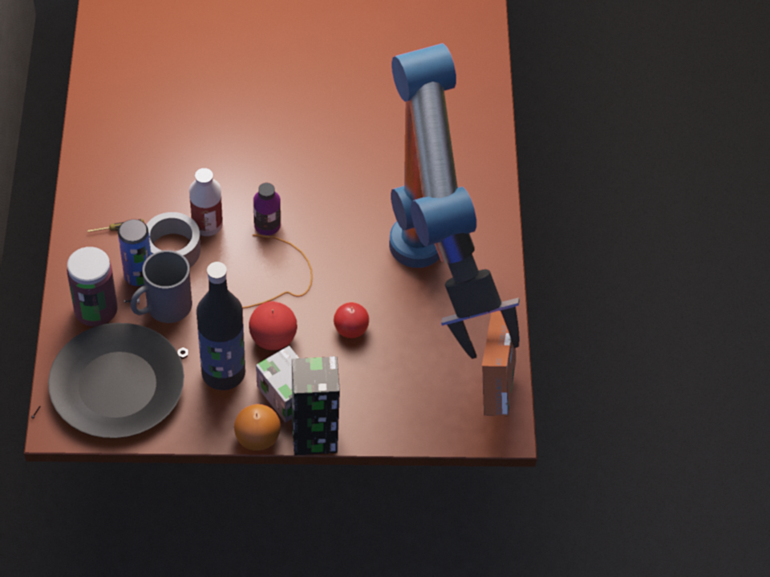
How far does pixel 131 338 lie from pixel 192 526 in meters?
0.932

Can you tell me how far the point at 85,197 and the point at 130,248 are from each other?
252 mm

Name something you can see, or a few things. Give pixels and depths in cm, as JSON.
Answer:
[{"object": "mug", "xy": [165, 287], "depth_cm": 300.9}, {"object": "box", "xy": [315, 405], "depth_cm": 282.8}]

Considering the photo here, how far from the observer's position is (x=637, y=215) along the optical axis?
4.420 metres

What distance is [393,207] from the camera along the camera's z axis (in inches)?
122.95

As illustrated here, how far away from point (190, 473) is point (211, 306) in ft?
3.885

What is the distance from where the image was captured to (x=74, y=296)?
3022mm

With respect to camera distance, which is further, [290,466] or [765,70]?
[765,70]

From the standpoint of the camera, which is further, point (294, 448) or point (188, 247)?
point (188, 247)

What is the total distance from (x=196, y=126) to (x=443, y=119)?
68.4 centimetres

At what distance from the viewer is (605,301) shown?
426.8 centimetres

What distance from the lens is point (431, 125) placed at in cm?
282.7

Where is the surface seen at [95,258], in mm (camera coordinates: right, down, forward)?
(-487, -51, 2995)

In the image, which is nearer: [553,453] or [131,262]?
[131,262]

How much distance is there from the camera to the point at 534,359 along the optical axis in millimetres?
4166

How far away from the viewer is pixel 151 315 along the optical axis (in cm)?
310.1

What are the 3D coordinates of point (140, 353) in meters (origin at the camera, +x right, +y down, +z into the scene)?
(-0.419, 0.111, 3.050)

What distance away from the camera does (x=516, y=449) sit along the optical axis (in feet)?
9.771
